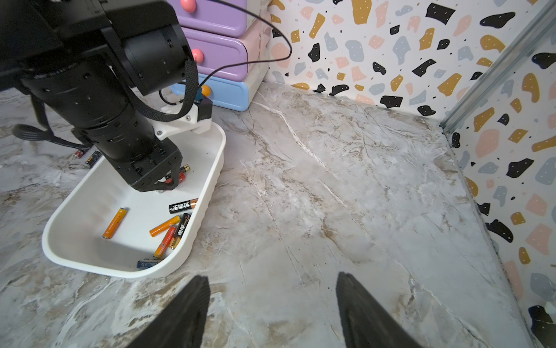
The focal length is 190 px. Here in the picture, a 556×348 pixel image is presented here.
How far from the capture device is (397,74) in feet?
1.668

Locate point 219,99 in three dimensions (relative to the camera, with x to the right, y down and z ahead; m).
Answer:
(-0.126, -0.160, 0.455)

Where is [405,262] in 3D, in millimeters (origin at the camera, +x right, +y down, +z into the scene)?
(207, 130, 305)

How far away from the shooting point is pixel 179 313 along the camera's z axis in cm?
6.8

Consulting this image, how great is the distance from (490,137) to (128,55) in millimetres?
679

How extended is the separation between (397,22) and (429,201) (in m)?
0.371

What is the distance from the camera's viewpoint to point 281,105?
506 millimetres

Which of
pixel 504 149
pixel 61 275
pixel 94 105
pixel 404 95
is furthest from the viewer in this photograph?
pixel 404 95

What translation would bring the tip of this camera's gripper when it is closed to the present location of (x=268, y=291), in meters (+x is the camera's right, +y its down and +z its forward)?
(-0.008, 0.100, 0.171)

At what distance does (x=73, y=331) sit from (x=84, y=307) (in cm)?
2.2

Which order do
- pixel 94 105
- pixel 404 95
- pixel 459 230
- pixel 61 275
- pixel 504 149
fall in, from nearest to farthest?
pixel 94 105
pixel 61 275
pixel 459 230
pixel 504 149
pixel 404 95

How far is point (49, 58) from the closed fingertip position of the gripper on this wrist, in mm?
204

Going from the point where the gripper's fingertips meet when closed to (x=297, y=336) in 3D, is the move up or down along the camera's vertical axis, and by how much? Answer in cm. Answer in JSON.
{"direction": "down", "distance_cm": 13.8}

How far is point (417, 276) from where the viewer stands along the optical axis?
0.966 feet

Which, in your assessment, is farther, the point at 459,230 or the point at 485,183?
the point at 485,183

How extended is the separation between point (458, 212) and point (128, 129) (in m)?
0.536

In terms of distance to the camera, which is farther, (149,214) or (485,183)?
(485,183)

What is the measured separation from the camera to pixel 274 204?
34.2 cm

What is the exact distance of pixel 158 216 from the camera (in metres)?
0.308

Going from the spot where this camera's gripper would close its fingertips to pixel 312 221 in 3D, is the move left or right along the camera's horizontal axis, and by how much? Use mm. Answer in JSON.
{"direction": "right", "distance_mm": 65}

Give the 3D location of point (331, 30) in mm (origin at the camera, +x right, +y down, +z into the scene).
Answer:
(141, -324, 478)

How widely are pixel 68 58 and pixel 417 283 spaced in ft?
1.492

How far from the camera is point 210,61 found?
38.9cm

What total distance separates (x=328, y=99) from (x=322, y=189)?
28.5 cm

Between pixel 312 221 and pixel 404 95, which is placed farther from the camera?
pixel 404 95

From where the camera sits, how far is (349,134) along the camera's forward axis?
1.530 feet

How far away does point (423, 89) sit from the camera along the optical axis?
0.517 m
